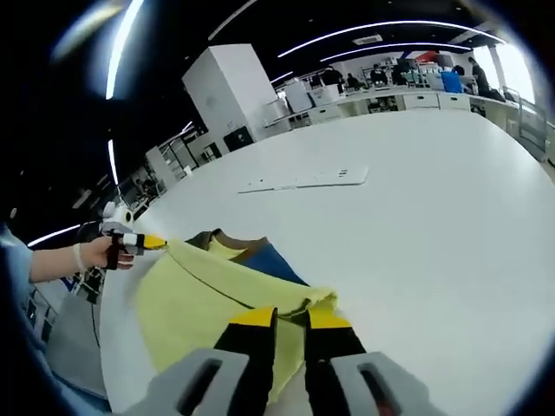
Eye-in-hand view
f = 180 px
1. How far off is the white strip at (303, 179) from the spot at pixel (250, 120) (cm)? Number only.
251.6
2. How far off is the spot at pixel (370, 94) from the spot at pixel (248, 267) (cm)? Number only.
245.0
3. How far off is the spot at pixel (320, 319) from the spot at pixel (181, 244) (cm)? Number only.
29.4
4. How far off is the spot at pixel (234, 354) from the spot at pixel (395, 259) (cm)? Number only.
14.6
